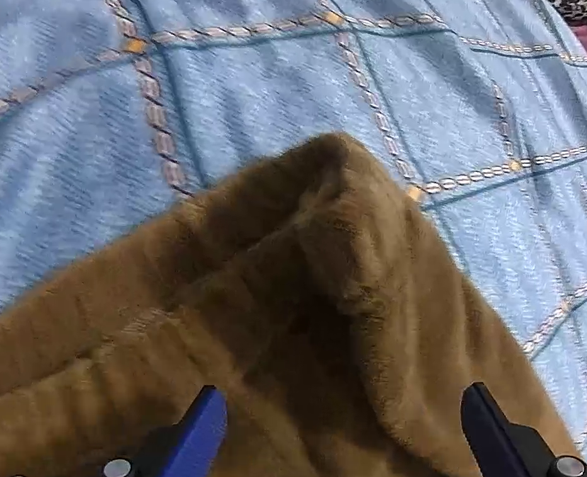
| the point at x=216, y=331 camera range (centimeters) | 15.2 |
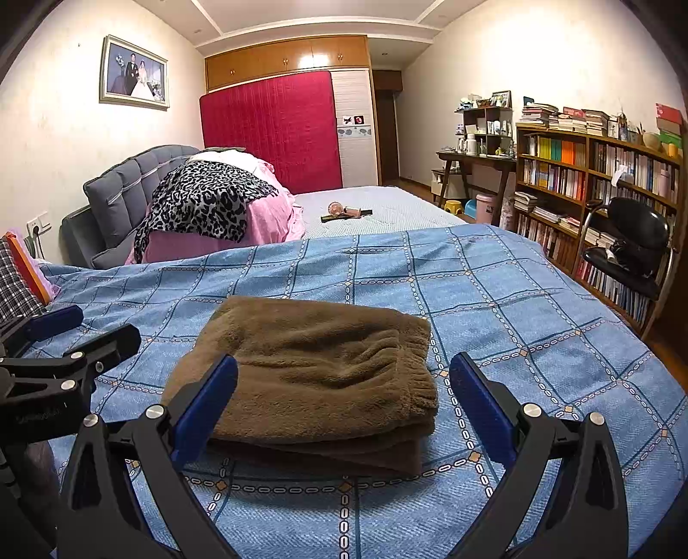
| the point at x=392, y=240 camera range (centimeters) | 66.6 |
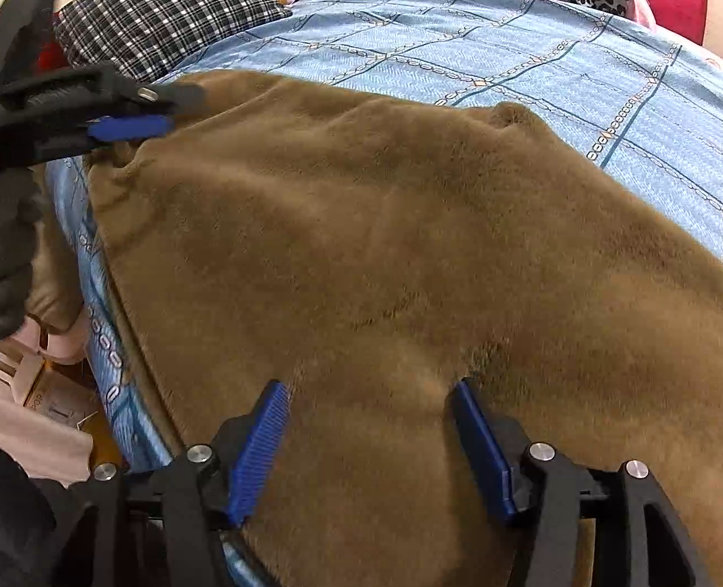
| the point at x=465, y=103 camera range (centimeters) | 25.8 |
